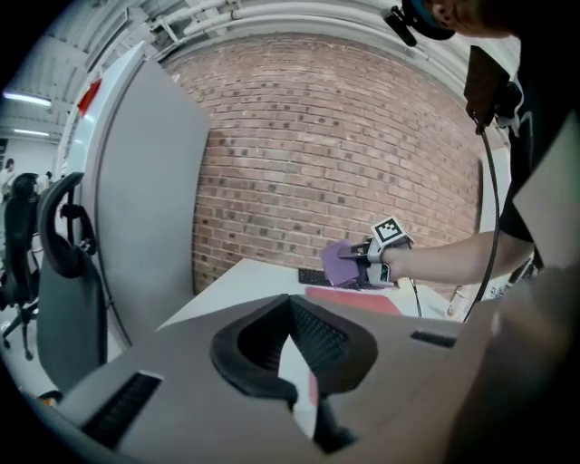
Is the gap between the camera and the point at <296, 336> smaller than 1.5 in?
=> No.
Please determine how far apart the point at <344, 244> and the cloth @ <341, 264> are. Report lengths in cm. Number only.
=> 6.2
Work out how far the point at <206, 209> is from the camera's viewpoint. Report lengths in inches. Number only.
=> 28.3
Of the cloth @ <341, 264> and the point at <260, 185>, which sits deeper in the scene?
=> point at <260, 185>
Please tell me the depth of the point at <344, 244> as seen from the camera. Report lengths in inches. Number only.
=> 15.4
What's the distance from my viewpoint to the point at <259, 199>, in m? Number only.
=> 0.692
